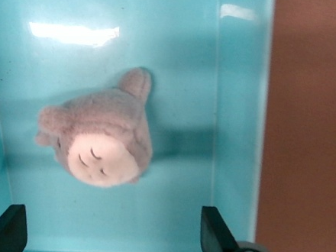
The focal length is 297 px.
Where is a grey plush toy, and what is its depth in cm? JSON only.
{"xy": [99, 138], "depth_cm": 21.3}
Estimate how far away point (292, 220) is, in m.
0.307
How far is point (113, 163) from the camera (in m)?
0.219
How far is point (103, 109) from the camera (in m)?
0.231
